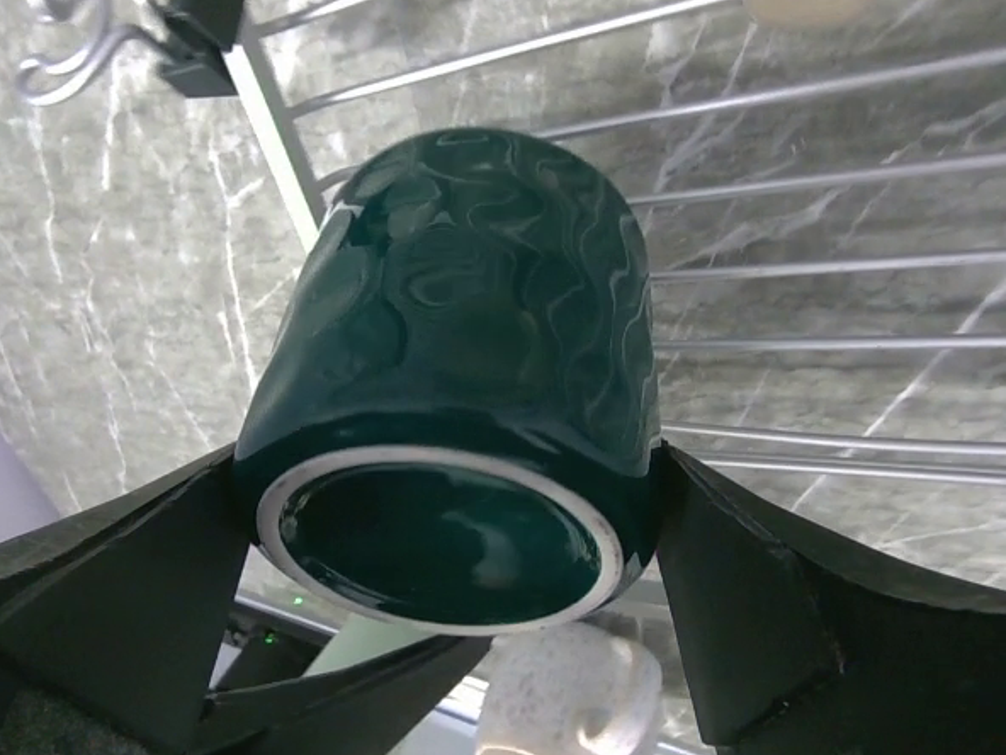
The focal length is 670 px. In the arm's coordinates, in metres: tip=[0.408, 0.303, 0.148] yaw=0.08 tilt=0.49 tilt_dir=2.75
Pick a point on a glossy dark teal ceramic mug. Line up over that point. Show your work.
Glossy dark teal ceramic mug: at (449, 437)
Where the gripper would land: (451, 458)
Error right in the image ~ 0.015 m
Error up in the image ~ 0.035 m
Image right, in the arm's axes = (cos(yaw), sin(yaw)) = (cos(0.08), sin(0.08)) = (0.997, 0.080)
Image up, in the arm's axes = (-sin(yaw), cos(yaw)) = (-0.080, 0.997)
Move = error right * image right + error up * image up = 0.015 * (0.997, 0.080) + 0.035 * (-0.080, 0.997) = (0.012, 0.036) m
Target = tip + move = (0.408, 0.303) + (0.012, 0.036) = (0.420, 0.339) m
Distance to move = sqrt(0.012**2 + 0.036**2) = 0.038 m
Lined up before the move (within 0.02 m)? 0.038 >= 0.02, so no
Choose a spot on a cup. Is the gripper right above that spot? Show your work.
Cup: at (573, 698)
Where the gripper would land: (451, 458)
Error right in the image ~ 0.022 m
Error up in the image ~ -0.227 m
Image right, in the arm's axes = (cos(yaw), sin(yaw)) = (cos(0.08), sin(0.08)) = (0.997, 0.080)
Image up, in the arm's axes = (-sin(yaw), cos(yaw)) = (-0.080, 0.997)
Move = error right * image right + error up * image up = 0.022 * (0.997, 0.080) + (-0.227) * (-0.080, 0.997) = (0.040, -0.225) m
Target = tip + move = (0.408, 0.303) + (0.040, -0.225) = (0.448, 0.078) m
Distance to move = sqrt(0.040**2 + (-0.225)**2) = 0.229 m
Lined up (within 0.02 m)? 0.229 >= 0.02, so no
